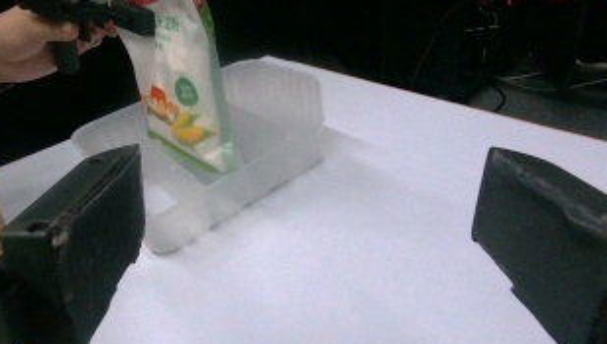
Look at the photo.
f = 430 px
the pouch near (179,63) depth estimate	0.340m
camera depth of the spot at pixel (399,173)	0.448m
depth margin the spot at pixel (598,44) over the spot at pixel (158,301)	1.616m
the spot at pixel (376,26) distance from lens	1.698m
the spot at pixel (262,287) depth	0.343m
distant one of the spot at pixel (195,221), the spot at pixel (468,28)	the spot at pixel (468,28)
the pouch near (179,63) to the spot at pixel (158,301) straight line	0.194m
